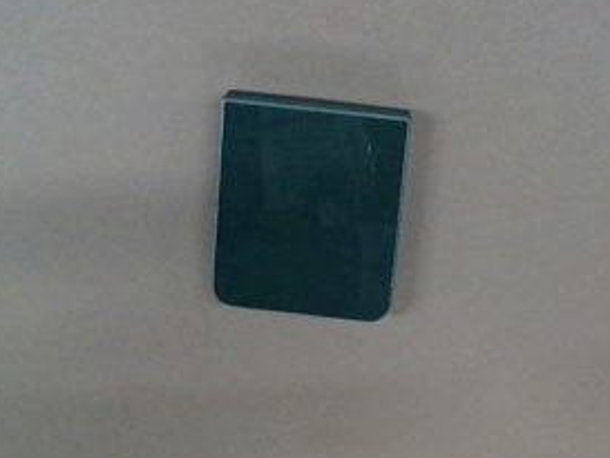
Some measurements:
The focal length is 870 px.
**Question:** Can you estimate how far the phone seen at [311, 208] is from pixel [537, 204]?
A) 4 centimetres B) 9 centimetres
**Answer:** B

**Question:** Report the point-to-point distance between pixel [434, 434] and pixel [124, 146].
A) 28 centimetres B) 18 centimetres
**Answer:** B

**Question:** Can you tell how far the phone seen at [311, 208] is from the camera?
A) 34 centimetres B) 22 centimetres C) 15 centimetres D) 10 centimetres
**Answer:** A

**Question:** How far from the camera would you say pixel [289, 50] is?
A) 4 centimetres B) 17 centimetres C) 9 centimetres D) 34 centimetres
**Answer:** D

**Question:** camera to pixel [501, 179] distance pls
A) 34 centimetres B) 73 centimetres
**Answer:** A

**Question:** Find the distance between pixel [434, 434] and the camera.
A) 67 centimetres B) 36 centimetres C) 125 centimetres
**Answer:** B

